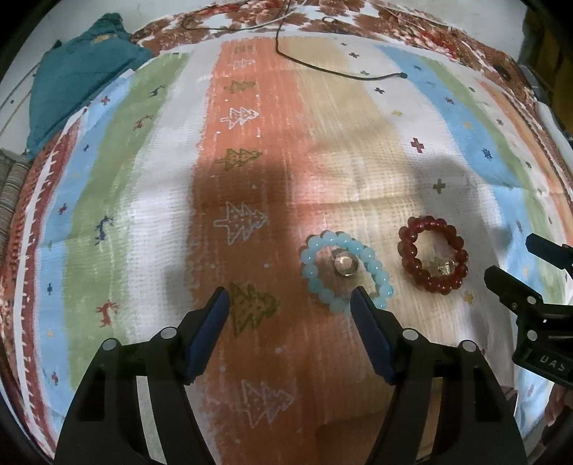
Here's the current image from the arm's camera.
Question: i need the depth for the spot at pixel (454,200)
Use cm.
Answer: The camera is separated from the spot at pixel (454,200) by 17.3 centimeters.

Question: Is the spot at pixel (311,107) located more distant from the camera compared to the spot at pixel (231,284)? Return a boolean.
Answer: true

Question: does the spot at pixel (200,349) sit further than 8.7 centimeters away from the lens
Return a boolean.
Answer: false

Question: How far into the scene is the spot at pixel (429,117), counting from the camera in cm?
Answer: The spot at pixel (429,117) sits 21.9 centimeters from the camera.

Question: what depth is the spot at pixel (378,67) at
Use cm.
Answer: The distance between the lens and the spot at pixel (378,67) is 26.2 centimeters.

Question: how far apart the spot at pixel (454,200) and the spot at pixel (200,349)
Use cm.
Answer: The Euclidean distance from the spot at pixel (454,200) to the spot at pixel (200,349) measures 23.5 centimeters.

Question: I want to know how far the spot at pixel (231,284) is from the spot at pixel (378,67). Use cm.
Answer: distance from the spot at pixel (231,284) to the spot at pixel (378,67) is roughly 38.2 centimeters

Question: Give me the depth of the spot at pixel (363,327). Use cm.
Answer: The scene depth at the spot at pixel (363,327) is 9.1 centimeters.

